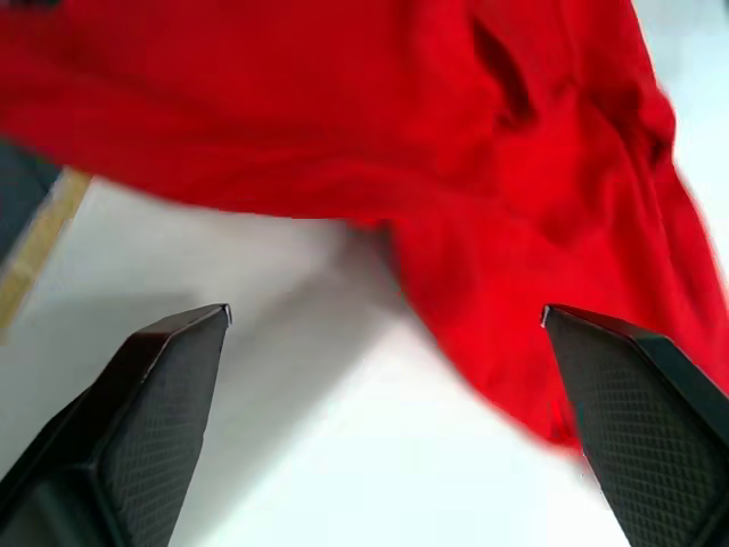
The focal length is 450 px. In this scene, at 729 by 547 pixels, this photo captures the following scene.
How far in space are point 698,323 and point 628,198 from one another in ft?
0.25

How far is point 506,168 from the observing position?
6.87 inches

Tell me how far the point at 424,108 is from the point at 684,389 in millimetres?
117

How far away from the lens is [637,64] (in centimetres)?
21.8

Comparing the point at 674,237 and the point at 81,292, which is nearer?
the point at 81,292

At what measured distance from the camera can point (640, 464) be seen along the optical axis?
0.07 metres

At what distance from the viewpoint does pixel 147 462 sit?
0.06 metres

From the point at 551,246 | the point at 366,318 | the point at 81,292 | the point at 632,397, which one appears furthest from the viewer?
the point at 551,246

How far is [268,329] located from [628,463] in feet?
0.27

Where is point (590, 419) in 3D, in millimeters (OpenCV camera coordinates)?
(43, 28, 83)

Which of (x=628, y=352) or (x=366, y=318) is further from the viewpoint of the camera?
(x=366, y=318)

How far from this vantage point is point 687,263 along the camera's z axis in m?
0.23

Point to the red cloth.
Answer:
(341,127)

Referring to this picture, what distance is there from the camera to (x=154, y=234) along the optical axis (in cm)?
10.5

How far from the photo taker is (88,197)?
3.94 inches

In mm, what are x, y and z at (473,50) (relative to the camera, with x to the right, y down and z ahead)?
(42, -84, 170)

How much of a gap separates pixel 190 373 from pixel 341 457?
0.06m

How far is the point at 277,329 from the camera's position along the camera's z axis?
0.12m
